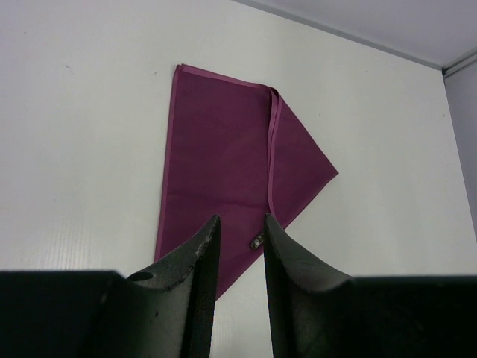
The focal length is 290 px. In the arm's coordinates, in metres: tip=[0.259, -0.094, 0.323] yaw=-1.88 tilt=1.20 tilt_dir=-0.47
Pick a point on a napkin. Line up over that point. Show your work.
Napkin: at (215, 156)
Where the gripper would land: (160, 249)
Gap right in the image ≈ 0.079 m
Gap up in the image ≈ 0.156 m
Image right, in the arm's axes = (cos(yaw), sin(yaw)) = (cos(-1.88), sin(-1.88)) = (-0.304, -0.953)
Image up, in the arm's axes = (-sin(yaw), cos(yaw)) = (0.953, -0.304)
Move = gap right × image right + gap up × image up = 0.079 × (-0.304, -0.953) + 0.156 × (0.953, -0.304) = (0.125, -0.123) m
New position = tip + move = (0.259, -0.094) + (0.125, -0.123) = (0.384, -0.217) m
Distance to move = √(0.125² + (-0.123)²) = 0.175 m
Lined up already (within 0.02 m)? 0.175 ≥ 0.02, so no
